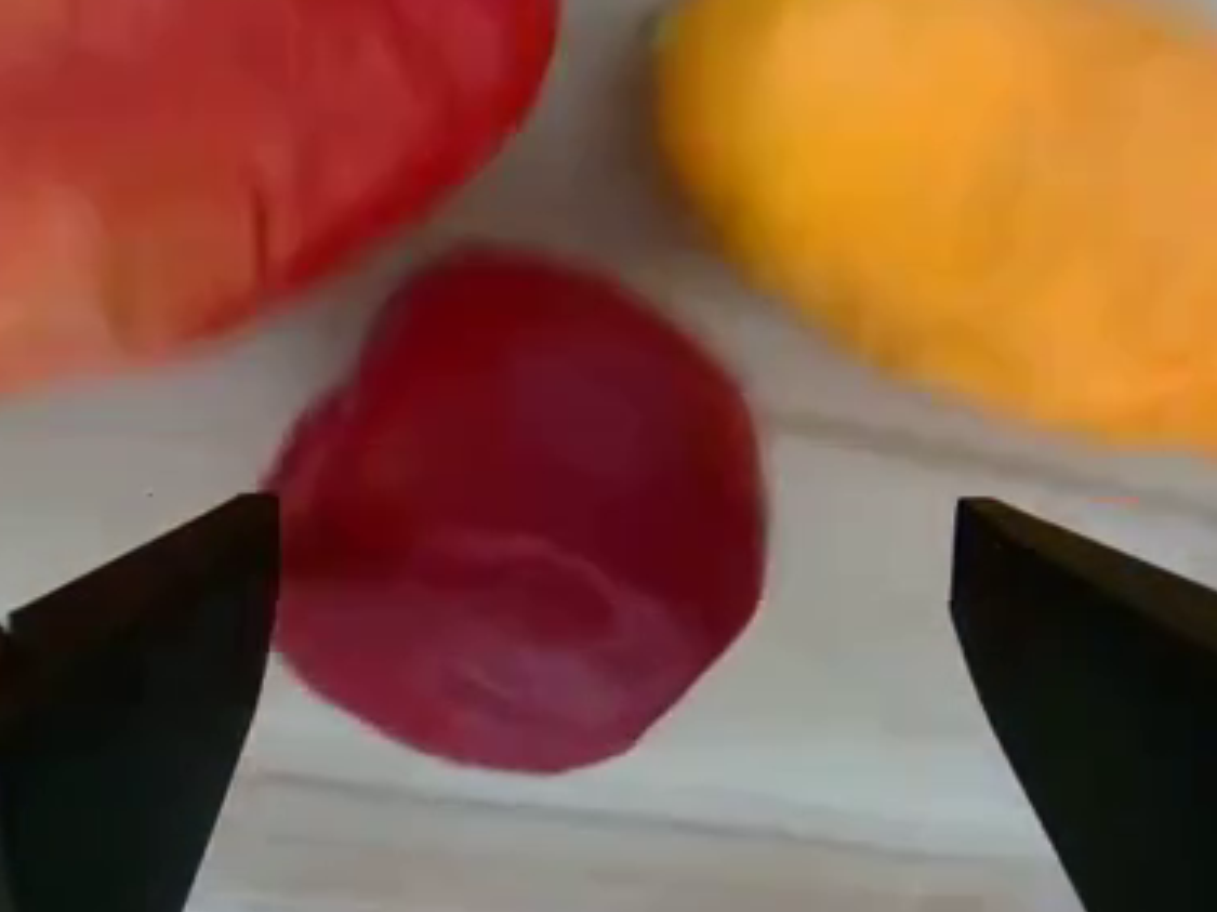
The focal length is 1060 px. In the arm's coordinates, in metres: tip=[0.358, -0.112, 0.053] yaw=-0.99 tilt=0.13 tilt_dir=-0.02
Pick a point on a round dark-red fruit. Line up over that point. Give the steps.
Round dark-red fruit: pixel (517, 514)
Where the gripper would land: (616, 528)
Gap right in the picture ≈ -0.011 m
Gap up in the picture ≈ 0.001 m
Picture right, in the arm's axes = (cos(yaw), sin(yaw)) = (cos(-0.99), sin(-0.99)) = (0.549, -0.836)
Picture up, in the arm's axes = (-sin(yaw), cos(yaw)) = (0.836, 0.549)
Move = gap right * picture right + gap up * picture up = -0.011 * (0.549, -0.836) + 0.001 * (0.836, 0.549) = (-0.005, 0.010) m
Goal = tip + move = (0.358, -0.112) + (-0.005, 0.010) = (0.353, -0.102) m
Length of the move = sqrt((-0.005)^2 + 0.010^2) = 0.011 m
Lined up before moving (within 0.02 m)? 0.011 < 0.02, so yes
